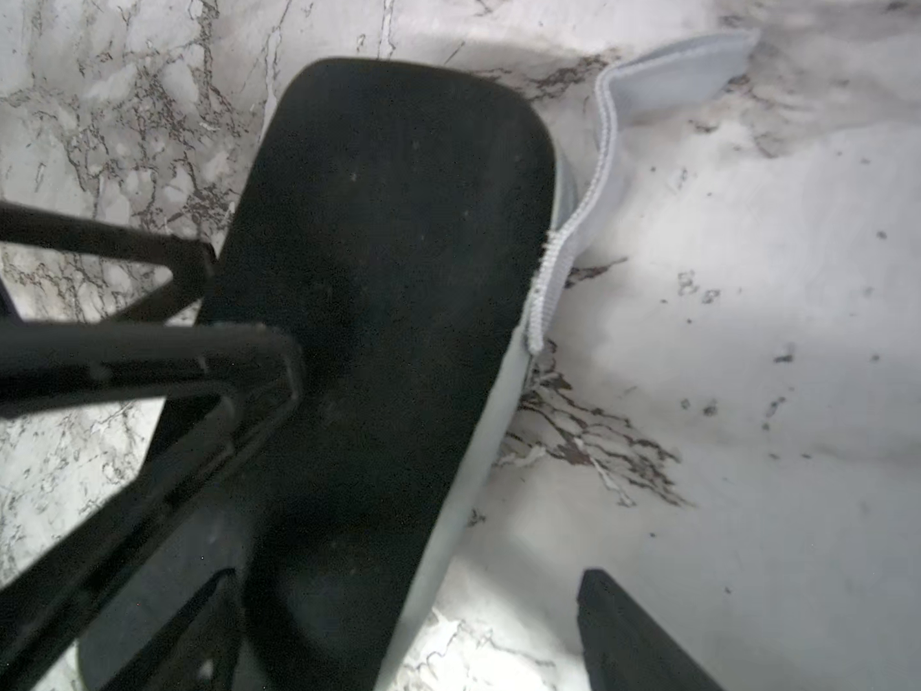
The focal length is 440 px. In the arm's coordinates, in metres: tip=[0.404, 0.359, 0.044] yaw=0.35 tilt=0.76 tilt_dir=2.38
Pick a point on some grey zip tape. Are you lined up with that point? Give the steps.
Grey zip tape: pixel (684, 73)
Spot straight below the gripper: (417, 599)
Error right in the image ≈ 0.065 m
Error up in the image ≈ 0.117 m
Image right, in the arm's axes = (cos(yaw), sin(yaw)) = (cos(0.35), sin(0.35)) = (0.939, 0.343)
Image up, in the arm's axes = (-sin(yaw), cos(yaw)) = (-0.343, 0.939)
Move = error right × image right + error up × image up = 0.065 × (0.939, 0.343) + 0.117 × (-0.343, 0.939) = (0.021, 0.132) m
Target = tip + move = (0.404, 0.359) + (0.021, 0.132) = (0.425, 0.491) m
Length of the move = √(0.021² + 0.132²) = 0.134 m
Lined up (within 0.02 m)? 0.134 ≥ 0.02, so no
